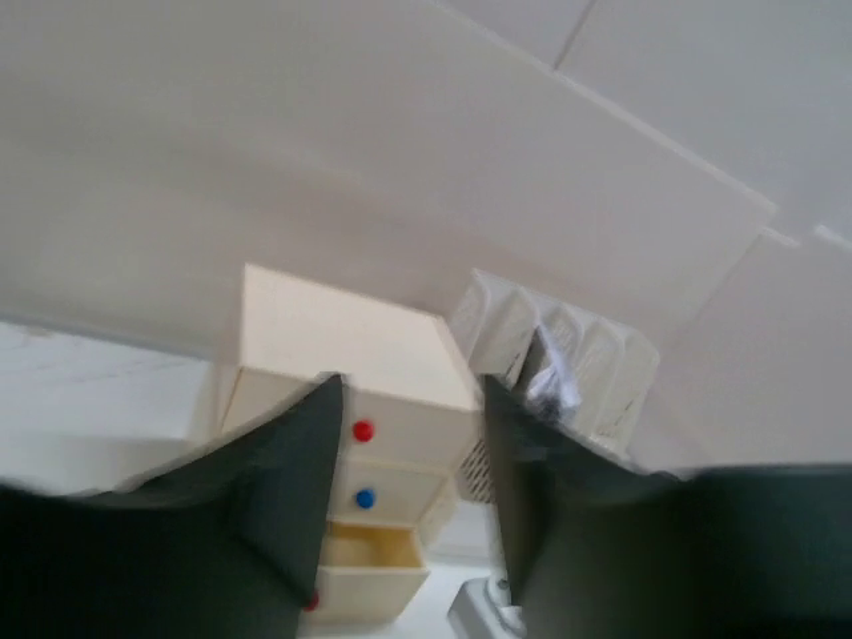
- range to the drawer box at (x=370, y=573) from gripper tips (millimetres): 390
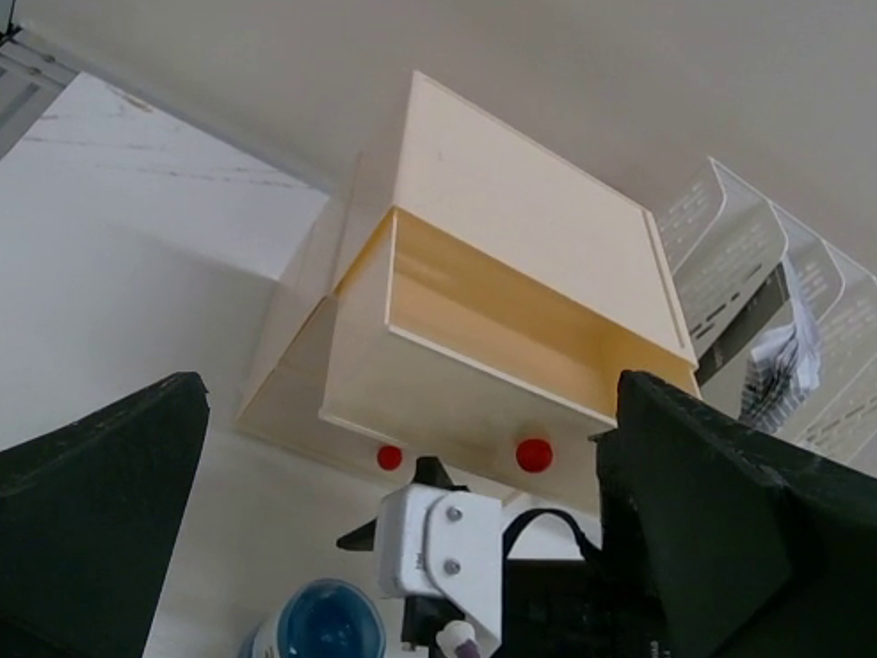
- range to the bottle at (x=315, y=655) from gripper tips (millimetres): 288
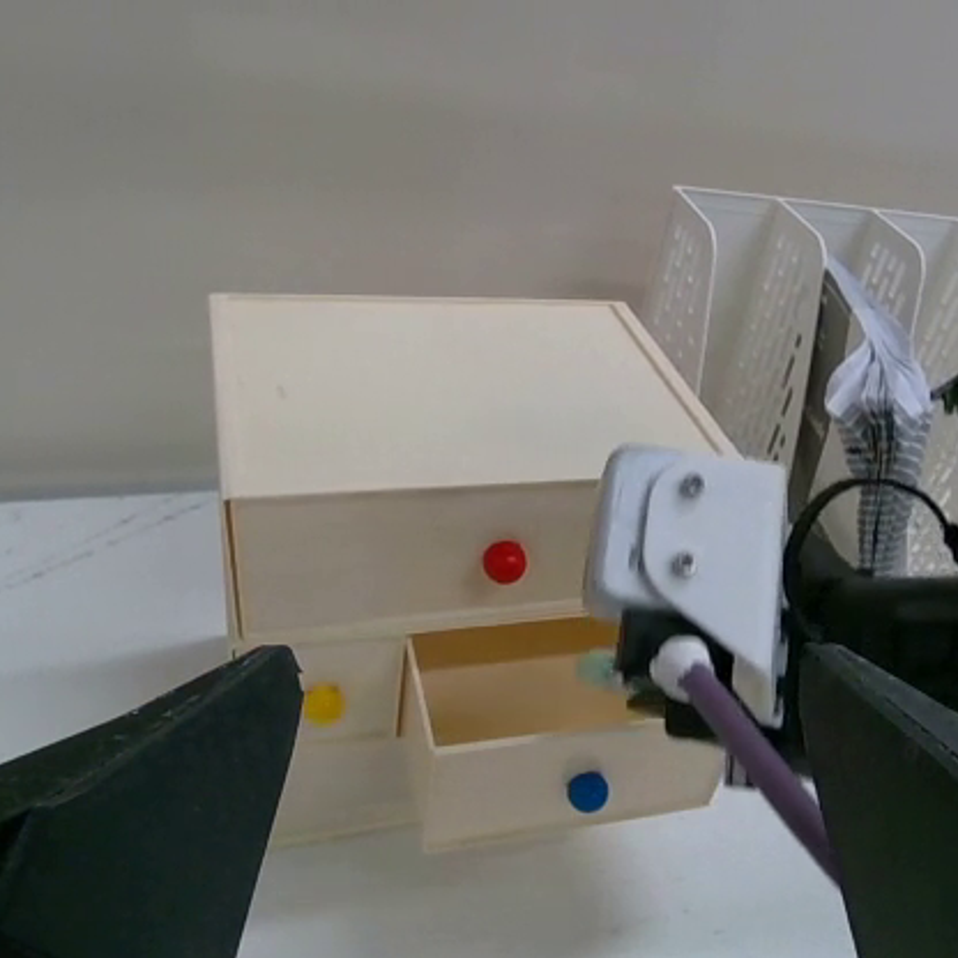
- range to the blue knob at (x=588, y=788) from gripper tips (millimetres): 269
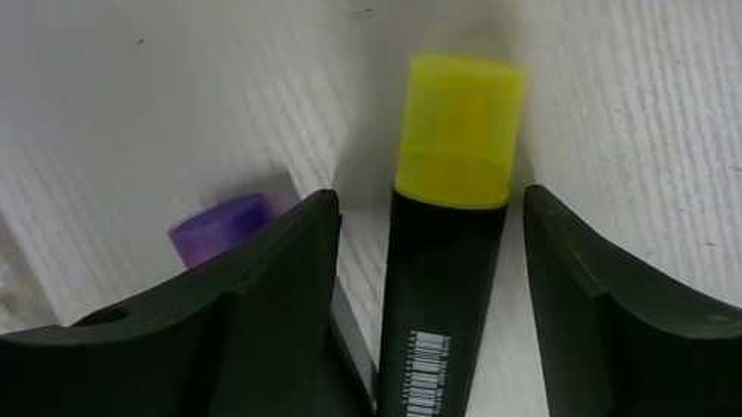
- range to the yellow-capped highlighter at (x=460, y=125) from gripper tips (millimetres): 27
